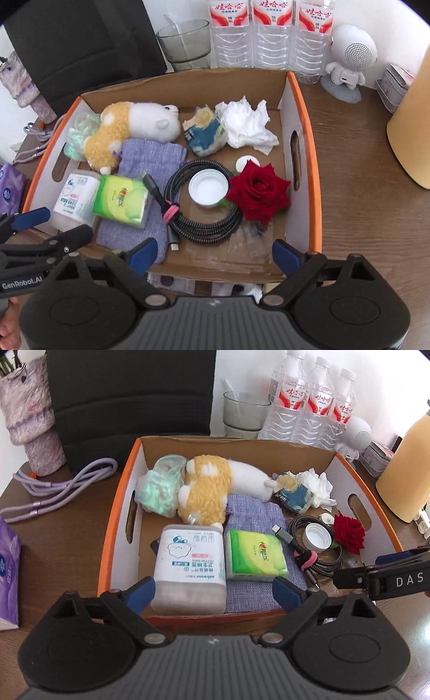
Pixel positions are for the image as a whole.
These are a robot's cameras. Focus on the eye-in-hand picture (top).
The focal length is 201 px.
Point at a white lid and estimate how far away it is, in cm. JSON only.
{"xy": [208, 189], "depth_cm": 20.7}
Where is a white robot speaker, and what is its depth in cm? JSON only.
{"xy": [350, 53], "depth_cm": 19.0}
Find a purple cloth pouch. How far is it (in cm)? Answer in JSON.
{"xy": [150, 156], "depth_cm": 22.9}
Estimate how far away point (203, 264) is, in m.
0.190
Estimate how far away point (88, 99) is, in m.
0.258
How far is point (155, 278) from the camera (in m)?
0.183
